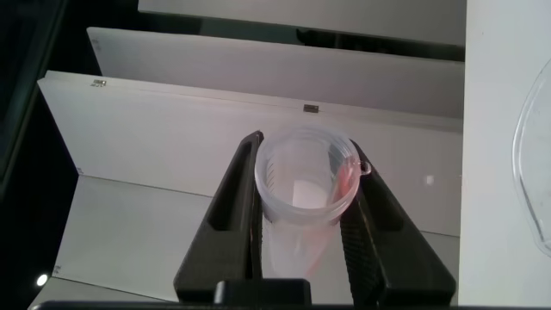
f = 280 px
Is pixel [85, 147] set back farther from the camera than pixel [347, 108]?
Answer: Yes.
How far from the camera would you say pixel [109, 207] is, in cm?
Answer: 105.8
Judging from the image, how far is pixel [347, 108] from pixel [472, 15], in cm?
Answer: 49.7
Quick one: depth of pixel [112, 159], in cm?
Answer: 101.4
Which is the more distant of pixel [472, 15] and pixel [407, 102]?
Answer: pixel [407, 102]
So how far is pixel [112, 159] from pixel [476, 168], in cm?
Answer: 107.8
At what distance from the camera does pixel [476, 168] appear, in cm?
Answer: 27.4
